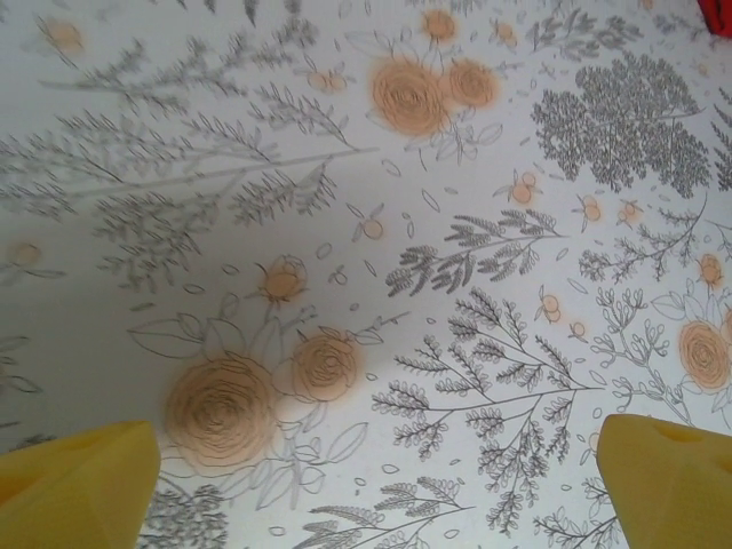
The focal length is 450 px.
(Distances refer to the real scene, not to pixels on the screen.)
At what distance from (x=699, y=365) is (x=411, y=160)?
198mm

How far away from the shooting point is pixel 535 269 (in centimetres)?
22.7

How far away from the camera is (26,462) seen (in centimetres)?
7.4

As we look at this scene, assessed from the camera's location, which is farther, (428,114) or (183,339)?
(428,114)

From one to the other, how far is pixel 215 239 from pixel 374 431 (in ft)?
0.33

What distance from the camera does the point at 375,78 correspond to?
0.737ft

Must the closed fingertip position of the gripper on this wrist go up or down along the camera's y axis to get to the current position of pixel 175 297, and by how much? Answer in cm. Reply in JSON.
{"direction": "up", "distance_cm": 2.6}

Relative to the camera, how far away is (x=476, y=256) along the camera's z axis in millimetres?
216

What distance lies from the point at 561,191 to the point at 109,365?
0.23 meters

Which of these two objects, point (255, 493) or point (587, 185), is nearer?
point (255, 493)

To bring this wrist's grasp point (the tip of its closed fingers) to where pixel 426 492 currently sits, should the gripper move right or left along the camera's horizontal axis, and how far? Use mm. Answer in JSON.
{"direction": "right", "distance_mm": 21}

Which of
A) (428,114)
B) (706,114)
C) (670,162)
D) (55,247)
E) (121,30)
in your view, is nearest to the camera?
(55,247)

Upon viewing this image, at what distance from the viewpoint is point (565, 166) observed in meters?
0.25

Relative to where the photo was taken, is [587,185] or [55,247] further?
[587,185]

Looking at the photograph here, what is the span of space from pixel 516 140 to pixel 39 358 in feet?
0.78

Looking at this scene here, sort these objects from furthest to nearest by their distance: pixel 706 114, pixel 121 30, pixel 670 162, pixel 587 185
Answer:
pixel 706 114
pixel 670 162
pixel 587 185
pixel 121 30

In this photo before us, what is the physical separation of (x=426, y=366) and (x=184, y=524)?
10.7 centimetres

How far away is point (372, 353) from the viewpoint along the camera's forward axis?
7.36 inches

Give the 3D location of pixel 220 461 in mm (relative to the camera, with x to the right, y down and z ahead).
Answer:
(-54, 67, 158)

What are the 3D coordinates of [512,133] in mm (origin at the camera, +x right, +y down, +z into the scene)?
(79, -79, 246)

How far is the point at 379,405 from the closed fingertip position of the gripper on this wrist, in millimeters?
91

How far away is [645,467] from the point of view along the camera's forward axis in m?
0.08

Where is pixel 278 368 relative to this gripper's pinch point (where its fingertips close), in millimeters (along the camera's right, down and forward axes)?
(-37, 2, 79)

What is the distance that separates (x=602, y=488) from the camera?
0.21m

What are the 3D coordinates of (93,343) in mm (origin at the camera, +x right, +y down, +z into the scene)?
(-97, 24, 155)

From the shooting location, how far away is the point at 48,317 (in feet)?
0.50

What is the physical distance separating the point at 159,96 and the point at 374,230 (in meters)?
0.11
